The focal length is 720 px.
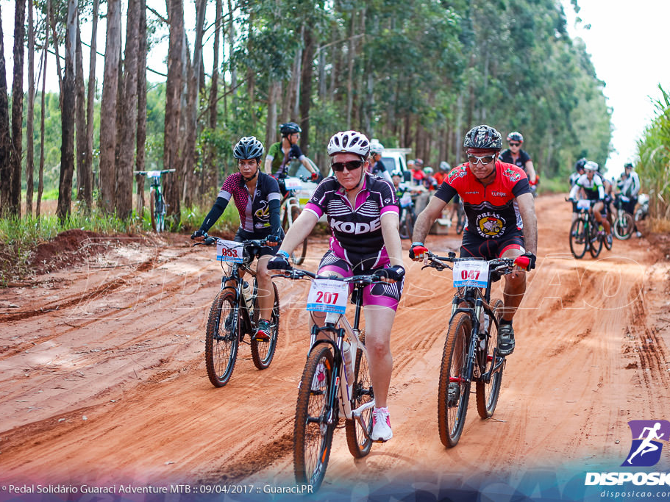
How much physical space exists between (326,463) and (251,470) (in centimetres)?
55

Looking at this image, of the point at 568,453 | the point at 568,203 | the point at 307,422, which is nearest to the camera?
the point at 307,422

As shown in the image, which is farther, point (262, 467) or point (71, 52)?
point (71, 52)

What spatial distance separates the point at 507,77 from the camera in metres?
57.1

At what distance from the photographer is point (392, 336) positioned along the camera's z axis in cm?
848

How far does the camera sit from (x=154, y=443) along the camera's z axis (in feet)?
16.2

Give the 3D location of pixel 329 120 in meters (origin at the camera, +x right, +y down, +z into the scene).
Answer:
(-0.20, -5.19, 28.62)

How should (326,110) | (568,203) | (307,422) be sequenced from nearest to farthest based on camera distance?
(307,422), (326,110), (568,203)

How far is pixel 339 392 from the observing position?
4340 millimetres

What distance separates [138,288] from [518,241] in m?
6.04

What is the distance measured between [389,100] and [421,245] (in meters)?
30.8

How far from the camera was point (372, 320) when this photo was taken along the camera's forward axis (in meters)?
4.54

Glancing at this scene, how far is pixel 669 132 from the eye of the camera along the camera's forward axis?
444 inches

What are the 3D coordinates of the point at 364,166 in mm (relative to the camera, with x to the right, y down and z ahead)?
(198, -569, 4852)

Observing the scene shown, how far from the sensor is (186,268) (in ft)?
39.1

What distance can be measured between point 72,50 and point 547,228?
1605cm

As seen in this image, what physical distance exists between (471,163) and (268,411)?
2.53 meters

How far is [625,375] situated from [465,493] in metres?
3.39

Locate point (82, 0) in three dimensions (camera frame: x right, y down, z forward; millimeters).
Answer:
(-7886, -7844, 22748)

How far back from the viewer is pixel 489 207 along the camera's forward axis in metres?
5.90

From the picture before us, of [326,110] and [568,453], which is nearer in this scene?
[568,453]

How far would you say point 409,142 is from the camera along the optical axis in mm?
39205

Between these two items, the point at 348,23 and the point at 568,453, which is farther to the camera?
the point at 348,23
